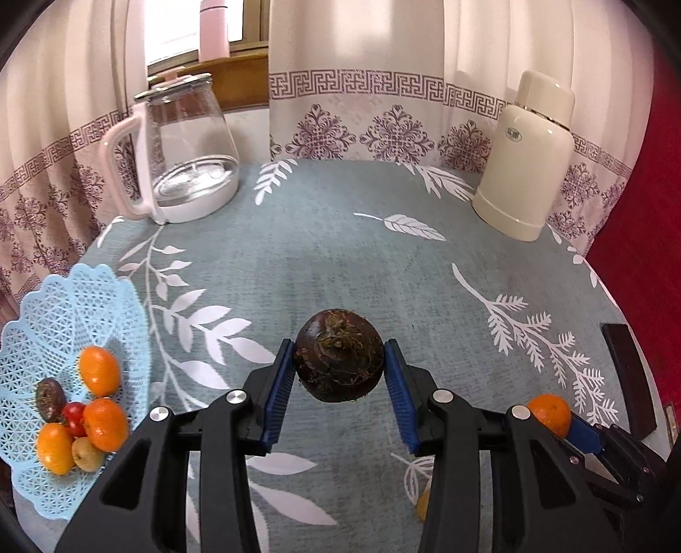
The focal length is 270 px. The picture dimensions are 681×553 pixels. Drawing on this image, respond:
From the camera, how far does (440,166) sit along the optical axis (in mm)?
503

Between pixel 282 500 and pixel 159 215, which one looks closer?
pixel 282 500

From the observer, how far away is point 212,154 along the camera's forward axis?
1.073ft

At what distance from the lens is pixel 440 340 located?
203 millimetres

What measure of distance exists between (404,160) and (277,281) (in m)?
0.408

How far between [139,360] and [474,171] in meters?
0.670

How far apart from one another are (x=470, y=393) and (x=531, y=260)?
0.227m

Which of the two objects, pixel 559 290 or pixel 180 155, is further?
pixel 180 155

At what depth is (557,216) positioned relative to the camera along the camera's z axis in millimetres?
598

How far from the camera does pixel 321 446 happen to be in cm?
14.3

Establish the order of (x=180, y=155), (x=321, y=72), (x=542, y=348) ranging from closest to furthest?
(x=542, y=348) < (x=180, y=155) < (x=321, y=72)

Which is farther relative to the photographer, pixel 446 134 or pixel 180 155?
pixel 446 134

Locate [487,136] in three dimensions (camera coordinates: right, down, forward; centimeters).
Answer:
(32.3, -30.8, 46.3)

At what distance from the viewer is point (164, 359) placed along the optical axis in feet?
0.571

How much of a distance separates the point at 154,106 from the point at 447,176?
47.7cm

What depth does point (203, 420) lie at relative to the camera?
0.231ft

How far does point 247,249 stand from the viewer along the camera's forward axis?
26.9cm

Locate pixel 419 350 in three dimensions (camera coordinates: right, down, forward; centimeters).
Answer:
(6.2, 5.8, 19.7)

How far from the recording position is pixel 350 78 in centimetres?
39.5

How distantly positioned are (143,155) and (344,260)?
0.918 feet

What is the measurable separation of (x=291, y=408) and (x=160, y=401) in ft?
0.334

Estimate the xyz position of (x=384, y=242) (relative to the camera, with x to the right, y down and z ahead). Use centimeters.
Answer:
(4.7, -3.7, 28.5)

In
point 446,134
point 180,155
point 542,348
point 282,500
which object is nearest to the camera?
point 282,500
